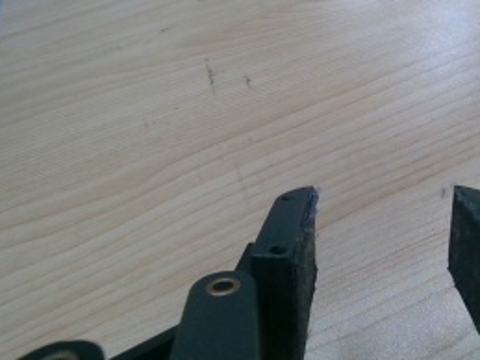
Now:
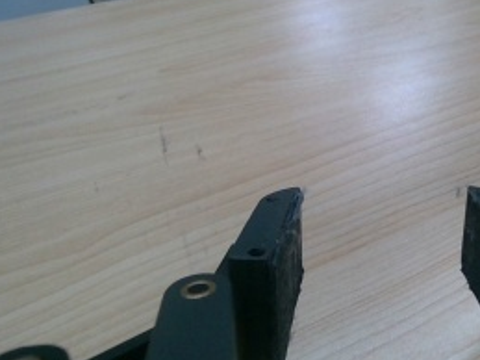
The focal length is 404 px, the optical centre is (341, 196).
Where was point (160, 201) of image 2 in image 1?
[211, 134]
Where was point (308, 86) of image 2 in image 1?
[361, 4]
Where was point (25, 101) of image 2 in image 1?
[70, 40]
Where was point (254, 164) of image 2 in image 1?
[307, 91]
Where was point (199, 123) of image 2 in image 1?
[245, 52]
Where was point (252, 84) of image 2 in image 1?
[300, 7]
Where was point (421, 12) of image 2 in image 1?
out of view
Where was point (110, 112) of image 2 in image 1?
[153, 46]
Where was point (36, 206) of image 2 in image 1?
[89, 144]
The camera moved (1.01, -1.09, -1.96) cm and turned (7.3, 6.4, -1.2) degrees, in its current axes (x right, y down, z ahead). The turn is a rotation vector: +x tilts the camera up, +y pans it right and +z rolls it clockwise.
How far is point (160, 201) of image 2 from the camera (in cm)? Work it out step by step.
Same point in image 1: (211, 134)
Lens distortion: small
With the camera's turn undone = (211, 134) rotated by (-7.3, -6.4, 1.2) degrees = (162, 181)
Disparity in y = 181 − 201 = -20 px
Pixels from centre = 181 − 196 = -15 px
Depth = (focal length × move down − pixels from centre × move ahead) ÷ disparity = (404 × (-1.09) − (-15) × (-1.96)) ÷ (-20) = (-440.36 − 29.4) ÷ (-20) = -469.76 ÷ (-20) = 23.5 cm
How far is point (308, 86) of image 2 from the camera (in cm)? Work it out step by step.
Same point in image 1: (361, 4)
Lens distortion: small
With the camera's turn undone = (361, 4) rotated by (-7.3, -6.4, 1.2) degrees = (319, 64)
Disparity in y = 64 − 86 = -22 px
Pixels from centre = 64 − 196 = -132 px
Depth = (focal length × move down − pixels from centre × move ahead) ÷ disparity = (404 × (-1.09) − (-132) × (-1.96)) ÷ (-22) = (-440.36 − 258.72) ÷ (-22) = -699.08 ÷ (-22) = 31.8 cm
